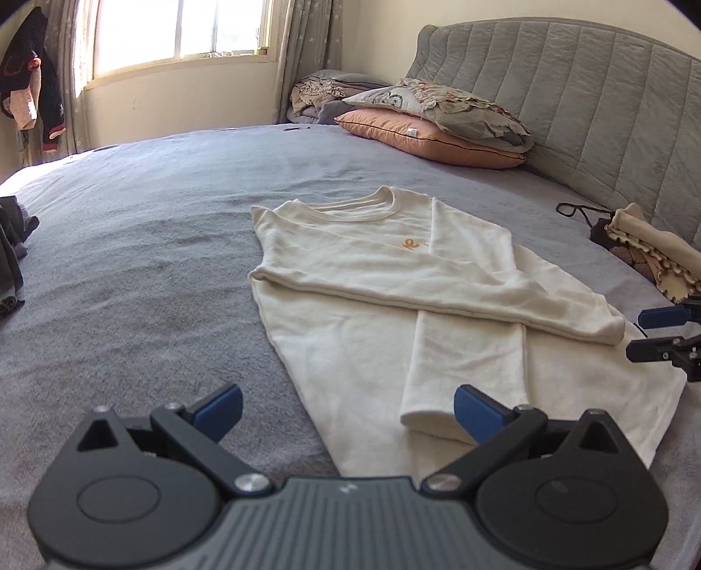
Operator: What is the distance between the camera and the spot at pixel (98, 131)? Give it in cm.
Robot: approximately 165.8 centimeters
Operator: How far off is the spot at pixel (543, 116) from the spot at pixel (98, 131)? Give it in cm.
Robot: approximately 264.3 centimeters
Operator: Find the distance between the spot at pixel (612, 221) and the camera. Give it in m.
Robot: approximately 0.435 meters
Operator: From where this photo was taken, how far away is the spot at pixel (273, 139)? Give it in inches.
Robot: approximately 38.9 inches
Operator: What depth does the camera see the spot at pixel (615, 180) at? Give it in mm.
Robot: approximately 650 millimeters
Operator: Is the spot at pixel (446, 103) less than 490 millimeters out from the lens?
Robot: no
